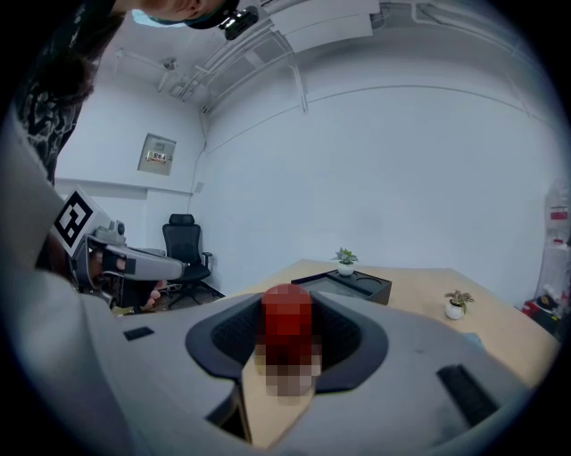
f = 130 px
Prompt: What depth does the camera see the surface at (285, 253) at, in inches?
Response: 43.1in.

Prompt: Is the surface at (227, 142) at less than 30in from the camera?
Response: Nope.

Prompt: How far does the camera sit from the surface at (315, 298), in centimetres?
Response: 8.7cm.

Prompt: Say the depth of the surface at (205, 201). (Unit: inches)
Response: 70.1in.

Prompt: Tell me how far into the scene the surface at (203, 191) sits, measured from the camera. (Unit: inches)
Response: 71.9in.

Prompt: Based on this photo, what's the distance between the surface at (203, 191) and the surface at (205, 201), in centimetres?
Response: 18.4cm.

